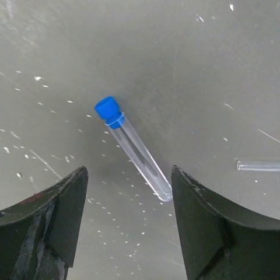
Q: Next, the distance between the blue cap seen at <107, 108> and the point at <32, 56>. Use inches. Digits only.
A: 2.0
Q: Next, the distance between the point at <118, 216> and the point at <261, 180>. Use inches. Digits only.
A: 4.6
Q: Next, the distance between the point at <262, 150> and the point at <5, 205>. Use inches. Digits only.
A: 7.8
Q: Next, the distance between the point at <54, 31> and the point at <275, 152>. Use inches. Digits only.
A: 6.4
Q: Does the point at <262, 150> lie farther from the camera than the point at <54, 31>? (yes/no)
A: Yes.
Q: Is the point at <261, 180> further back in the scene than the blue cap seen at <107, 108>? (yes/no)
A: Yes.
